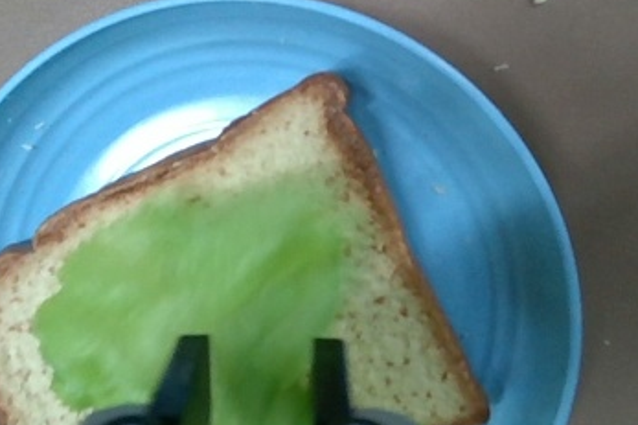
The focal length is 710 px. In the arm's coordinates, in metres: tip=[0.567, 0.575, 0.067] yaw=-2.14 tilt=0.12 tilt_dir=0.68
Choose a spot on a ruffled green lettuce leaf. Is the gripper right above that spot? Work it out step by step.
Ruffled green lettuce leaf: at (205, 284)
Spot straight below the gripper: (283, 329)
Error right in the image ≈ -0.023 m
Error up in the image ≈ 0.012 m
Image right, in the arm's axes = (cos(yaw), sin(yaw)) = (cos(-2.14), sin(-2.14)) = (-0.539, -0.842)
Image up, in the arm's axes = (-sin(yaw), cos(yaw)) = (0.842, -0.539)
Move = error right × image right + error up × image up = -0.023 × (-0.539, -0.842) + 0.012 × (0.842, -0.539) = (0.023, 0.013) m
Target = tip + move = (0.567, 0.575) + (0.023, 0.013) = (0.590, 0.588) m
Length of the move = √(0.023² + 0.013²) = 0.026 m
Lined up (within 0.02 m)? 0.026 ≥ 0.02, so no
